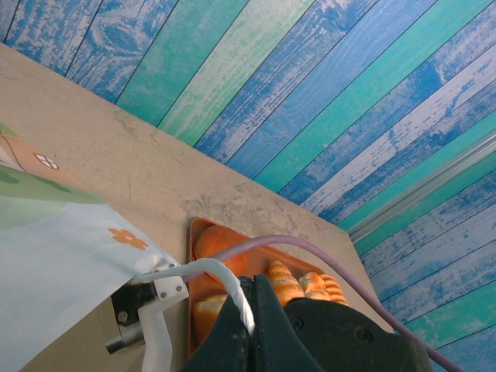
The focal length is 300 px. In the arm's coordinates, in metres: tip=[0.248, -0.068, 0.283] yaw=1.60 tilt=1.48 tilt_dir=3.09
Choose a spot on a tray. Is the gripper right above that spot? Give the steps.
Tray: pixel (202, 287)
Spot straight below the gripper: below the picture
Offset right in the picture ≈ 0.132 m
Offset up in the picture ≈ 0.223 m
Picture right, in the arm's axes = (cos(yaw), sin(yaw)) = (cos(1.60), sin(1.60)) = (-0.029, 1.000)
Picture up, in the arm's axes = (-sin(yaw), cos(yaw)) = (-1.000, -0.029)
Move = offset right × picture right + offset up × picture up = 0.132 × (-0.029, 1.000) + 0.223 × (-1.000, -0.029) = (-0.227, 0.126) m
New position = tip + move = (0.248, -0.068) + (-0.227, 0.126) = (0.021, 0.058) m
Distance to move = √((-0.227)² + 0.126²) = 0.260 m
Lined up (within 0.02 m)? 0.260 ≥ 0.02, so no
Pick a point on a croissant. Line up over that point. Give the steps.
Croissant: pixel (287, 287)
Spot straight below the gripper: below the picture
Offset right in the picture ≈ 0.269 m
Offset up in the picture ≈ 0.267 m
Picture right, in the arm's axes = (cos(yaw), sin(yaw)) = (cos(1.60), sin(1.60)) = (-0.029, 1.000)
Picture up, in the arm's axes = (-sin(yaw), cos(yaw)) = (-1.000, -0.029)
Move = offset right × picture right + offset up × picture up = 0.269 × (-0.029, 1.000) + 0.267 × (-1.000, -0.029) = (-0.275, 0.261) m
New position = tip + move = (0.248, -0.068) + (-0.275, 0.261) = (-0.027, 0.193) m
Distance to move = √((-0.275)² + 0.261²) = 0.379 m
Already lined up (within 0.02 m)? 0.379 ≥ 0.02, so no
